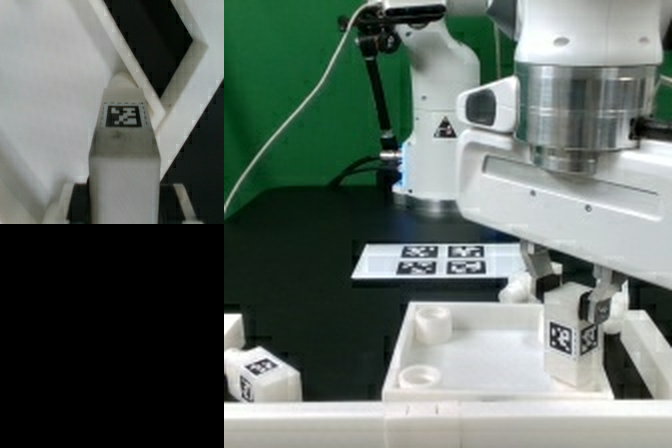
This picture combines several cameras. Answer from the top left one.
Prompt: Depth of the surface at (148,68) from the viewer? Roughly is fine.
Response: The distance from the camera to the surface at (148,68) is 154 millimetres.

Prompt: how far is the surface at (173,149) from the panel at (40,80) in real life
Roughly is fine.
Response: The 3D distance between the panel at (40,80) and the surface at (173,149) comes to 133 millimetres.

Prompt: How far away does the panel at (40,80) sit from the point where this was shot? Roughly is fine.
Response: In camera coordinates, the panel at (40,80) has a depth of 161 millimetres.

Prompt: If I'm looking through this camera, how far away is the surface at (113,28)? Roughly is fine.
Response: In camera coordinates, the surface at (113,28) has a depth of 126 millimetres.

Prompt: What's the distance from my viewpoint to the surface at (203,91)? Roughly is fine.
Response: The distance from the camera to the surface at (203,91) is 125 millimetres.

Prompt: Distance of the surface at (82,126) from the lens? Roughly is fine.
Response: From where the picture was taken, the surface at (82,126) is about 167 millimetres away.

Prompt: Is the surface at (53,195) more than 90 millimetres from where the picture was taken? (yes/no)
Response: Yes

